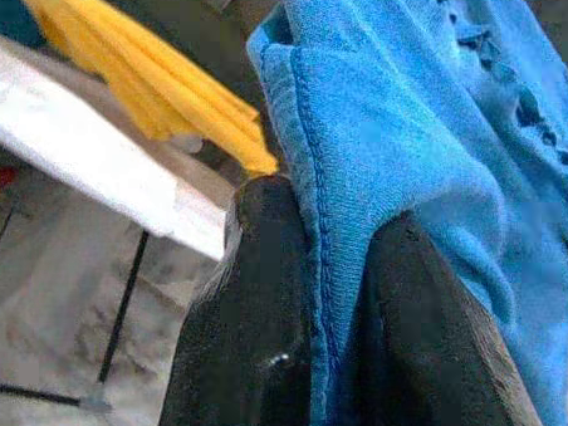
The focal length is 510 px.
Input: Is pixel [338, 121] at a shallower depth than pixel [505, 294]? Reply YES or NO.
Output: YES
Input: How far off is pixel [290, 162] from whoever took this picture (cm)? Number only.
Output: 7.9
Input: Estimate depth: pixel [353, 30]. Use cm. Number only.
Output: 9.2
Input: Tell which is farther away: pixel [73, 14] or pixel [219, 277].
Output: pixel [73, 14]
Input: What is the depth value of pixel [102, 147] (cm)? Number only.
Output: 63.3
